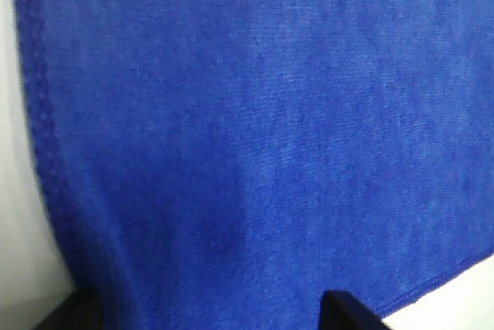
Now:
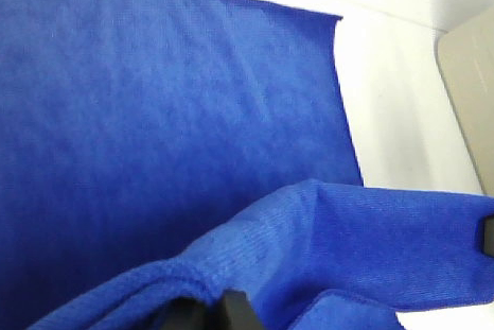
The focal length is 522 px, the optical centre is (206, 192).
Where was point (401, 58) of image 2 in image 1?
out of view
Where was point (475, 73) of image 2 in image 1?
out of view
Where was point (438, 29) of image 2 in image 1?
out of view
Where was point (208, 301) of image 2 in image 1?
on the gripper
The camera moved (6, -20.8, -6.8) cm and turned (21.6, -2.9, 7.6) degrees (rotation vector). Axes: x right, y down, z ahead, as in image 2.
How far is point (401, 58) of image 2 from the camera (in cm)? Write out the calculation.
In image 1: out of view, so can't triangulate
Depth ~ 50.2 cm
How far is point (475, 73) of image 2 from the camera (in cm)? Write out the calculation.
In image 1: out of view, so can't triangulate
Depth ~ 53.3 cm
